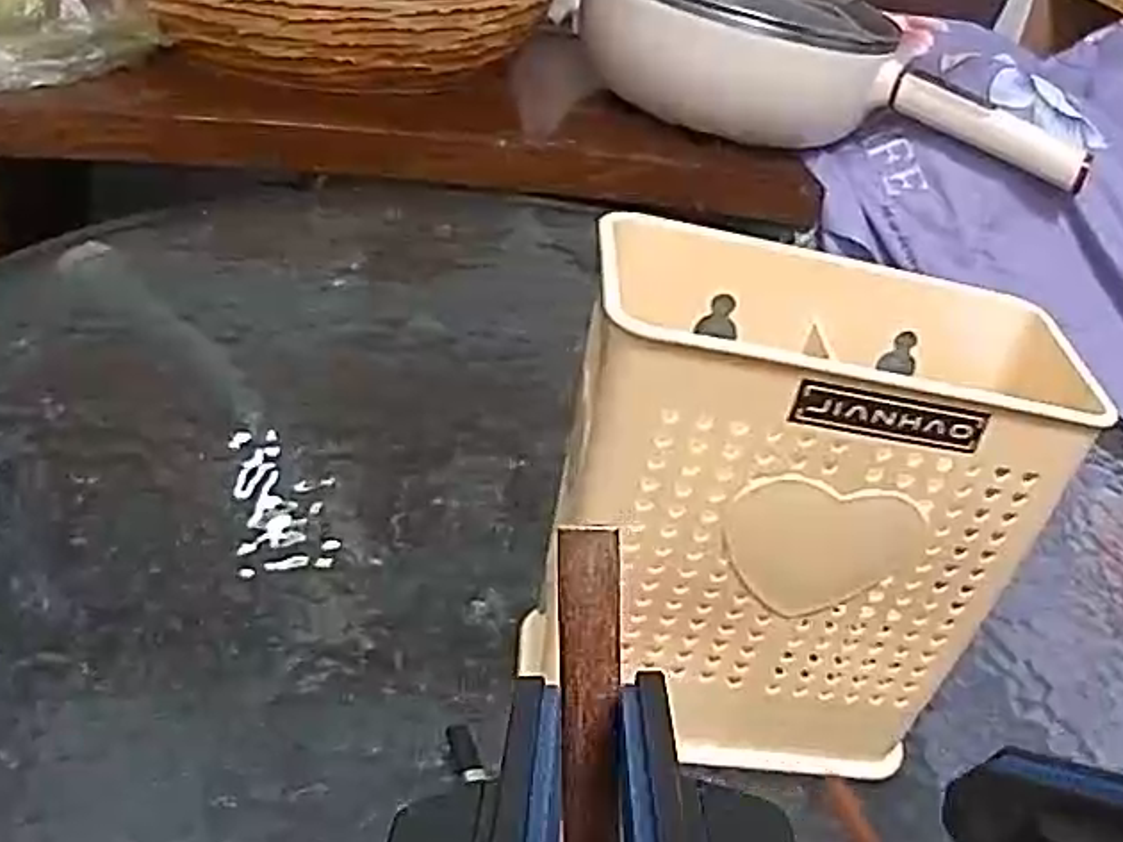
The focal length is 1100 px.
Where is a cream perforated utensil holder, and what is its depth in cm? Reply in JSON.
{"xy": [829, 457], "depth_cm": 27.6}
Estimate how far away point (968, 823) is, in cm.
17.9
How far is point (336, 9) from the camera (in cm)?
73.8
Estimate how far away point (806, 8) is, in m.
0.85
